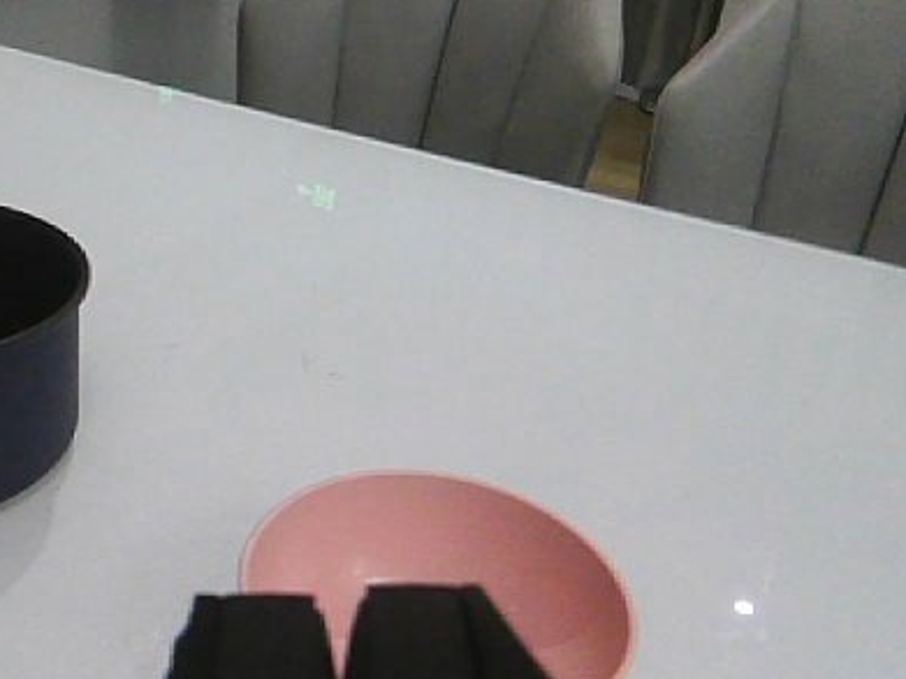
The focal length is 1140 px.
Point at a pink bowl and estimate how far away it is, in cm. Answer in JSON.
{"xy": [353, 531], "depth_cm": 44.1}
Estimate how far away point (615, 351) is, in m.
0.69
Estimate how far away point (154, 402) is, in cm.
58.5
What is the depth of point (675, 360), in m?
0.68
